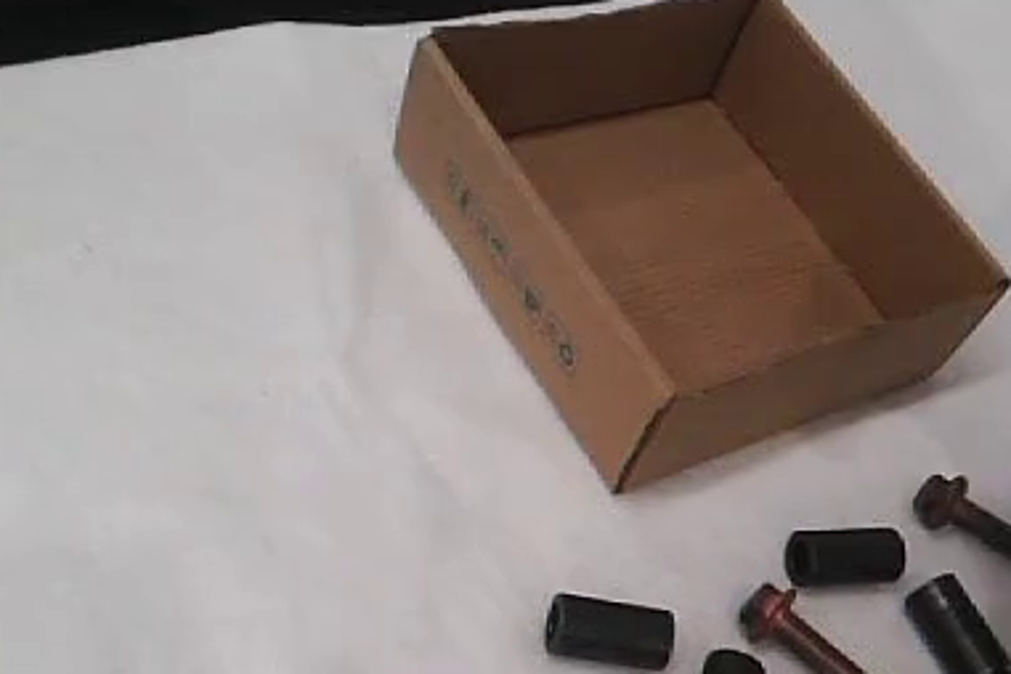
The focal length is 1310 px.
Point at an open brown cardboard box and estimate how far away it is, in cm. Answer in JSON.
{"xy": [542, 319], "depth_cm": 40.5}
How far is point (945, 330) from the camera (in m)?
0.445
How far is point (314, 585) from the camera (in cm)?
35.7
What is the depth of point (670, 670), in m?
0.377
